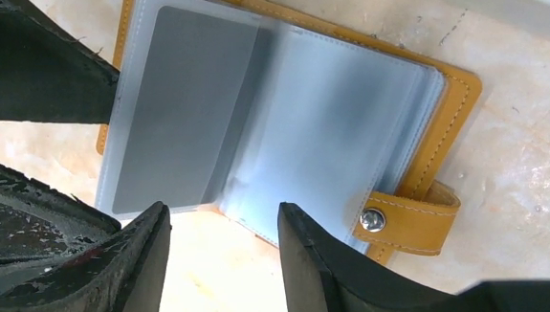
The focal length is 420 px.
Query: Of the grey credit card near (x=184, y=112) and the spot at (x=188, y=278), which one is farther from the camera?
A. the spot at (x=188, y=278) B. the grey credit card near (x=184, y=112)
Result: A
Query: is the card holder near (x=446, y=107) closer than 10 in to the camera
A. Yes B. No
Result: A
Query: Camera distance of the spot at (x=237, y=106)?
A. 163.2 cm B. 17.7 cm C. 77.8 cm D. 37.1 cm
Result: B
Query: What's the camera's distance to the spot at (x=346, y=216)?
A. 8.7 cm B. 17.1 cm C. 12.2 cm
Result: B
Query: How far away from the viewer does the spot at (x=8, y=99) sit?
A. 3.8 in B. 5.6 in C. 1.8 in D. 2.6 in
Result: B
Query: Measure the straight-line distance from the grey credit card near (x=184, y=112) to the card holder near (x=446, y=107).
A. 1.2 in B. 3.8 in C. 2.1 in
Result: B
